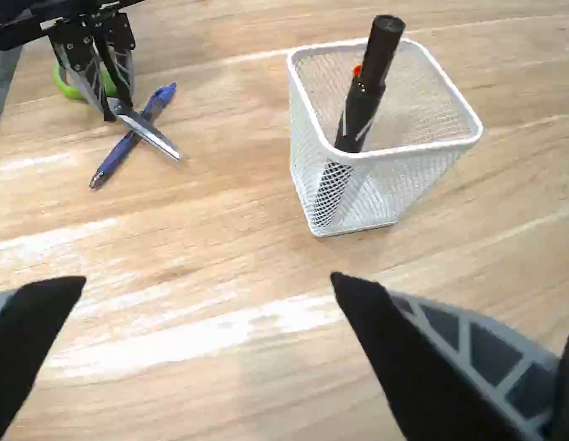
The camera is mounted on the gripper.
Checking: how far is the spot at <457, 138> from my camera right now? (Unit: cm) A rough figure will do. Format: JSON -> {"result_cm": 25}
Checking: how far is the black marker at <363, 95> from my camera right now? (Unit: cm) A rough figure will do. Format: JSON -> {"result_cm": 21}
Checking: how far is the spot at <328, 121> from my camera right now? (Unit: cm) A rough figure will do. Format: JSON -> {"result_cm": 31}
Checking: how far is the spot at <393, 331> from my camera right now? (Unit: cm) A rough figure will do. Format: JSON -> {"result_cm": 9}
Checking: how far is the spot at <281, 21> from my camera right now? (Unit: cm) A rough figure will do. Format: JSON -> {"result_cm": 47}
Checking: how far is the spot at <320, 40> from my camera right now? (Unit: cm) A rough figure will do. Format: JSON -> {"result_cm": 45}
